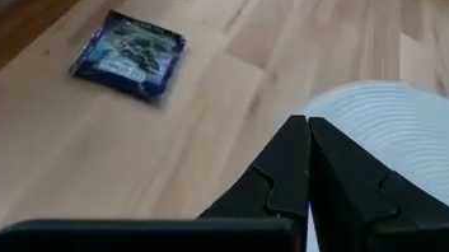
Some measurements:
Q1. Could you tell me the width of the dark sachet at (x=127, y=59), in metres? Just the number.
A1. 0.064

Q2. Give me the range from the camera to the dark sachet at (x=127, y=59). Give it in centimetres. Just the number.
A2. 30.1

